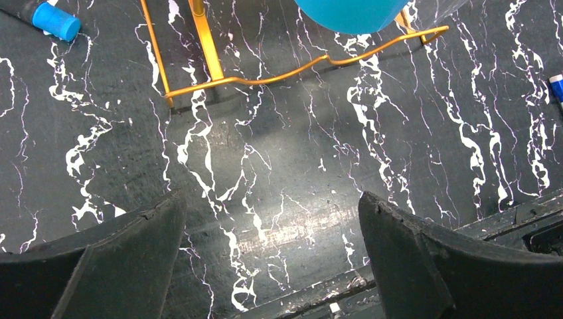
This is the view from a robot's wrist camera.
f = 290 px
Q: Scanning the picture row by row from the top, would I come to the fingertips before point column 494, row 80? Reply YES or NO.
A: NO
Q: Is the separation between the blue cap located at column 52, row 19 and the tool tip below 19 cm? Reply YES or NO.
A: NO
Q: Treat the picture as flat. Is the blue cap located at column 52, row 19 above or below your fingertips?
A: above
